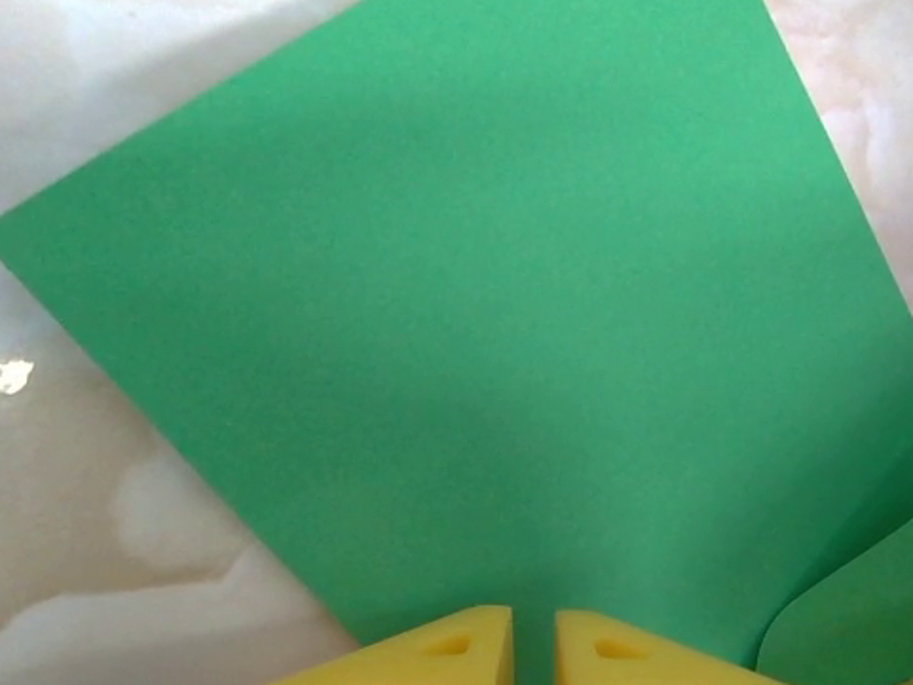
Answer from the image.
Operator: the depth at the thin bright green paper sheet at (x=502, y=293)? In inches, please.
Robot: 3.6in
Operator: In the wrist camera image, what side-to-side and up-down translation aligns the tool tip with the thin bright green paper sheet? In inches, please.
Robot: 0.2in to the left; 1.6in up
